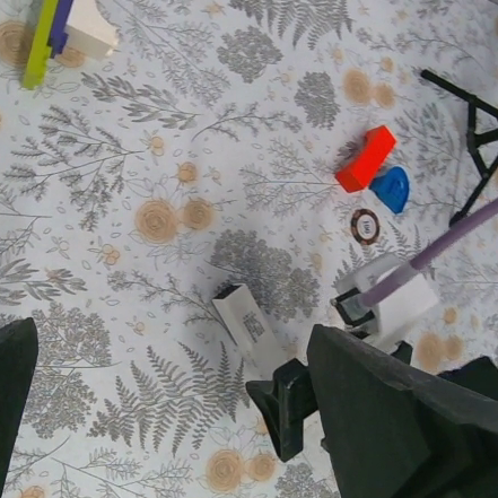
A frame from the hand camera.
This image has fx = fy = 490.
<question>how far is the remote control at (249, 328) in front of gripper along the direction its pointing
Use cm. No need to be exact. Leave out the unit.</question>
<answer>17</answer>
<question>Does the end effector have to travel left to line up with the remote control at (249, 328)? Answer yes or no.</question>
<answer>No</answer>
